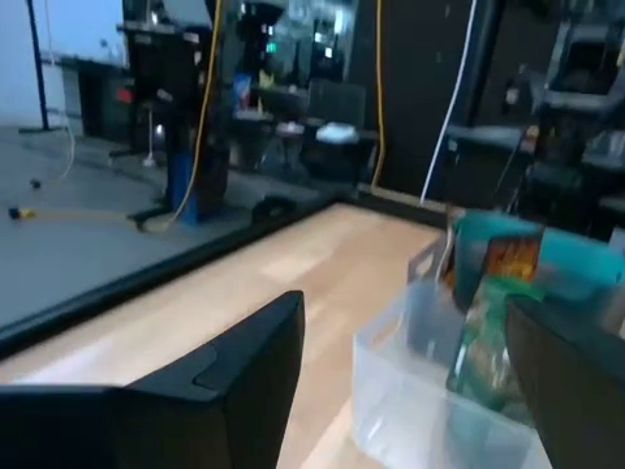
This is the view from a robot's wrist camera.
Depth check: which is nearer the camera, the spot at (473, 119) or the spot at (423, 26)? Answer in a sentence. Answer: The spot at (473, 119) sits closer.
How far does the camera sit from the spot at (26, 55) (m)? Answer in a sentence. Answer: It's about 4.45 meters away.
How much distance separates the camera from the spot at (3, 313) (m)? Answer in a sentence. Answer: Its depth is about 1.96 meters.
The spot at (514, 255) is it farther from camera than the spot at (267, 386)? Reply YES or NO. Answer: YES
